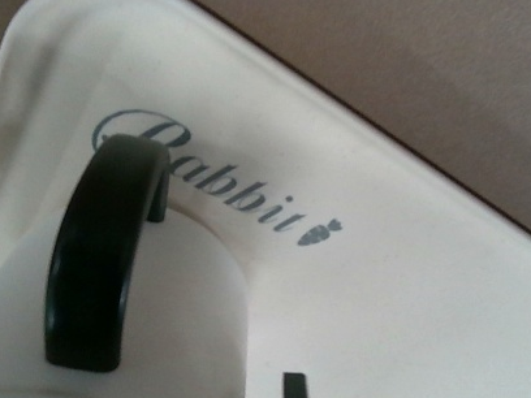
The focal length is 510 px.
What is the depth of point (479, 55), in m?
0.144
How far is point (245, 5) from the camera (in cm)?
13.7
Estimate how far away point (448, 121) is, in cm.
15.6
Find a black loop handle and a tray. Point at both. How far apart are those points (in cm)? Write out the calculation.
Black loop handle: at (121, 187), depth ≈ 10.2 cm
Tray: at (437, 328), depth ≈ 20.5 cm
Difference across the image ≈ 11.0 cm
Depth difference = 20.5 - 10.2 = 10.3 cm
Straight-line distance = sqrt(difference across the image^2 + depth difference^2) = sqrt(11.0^2 + 10.3^2) = 15.1 cm
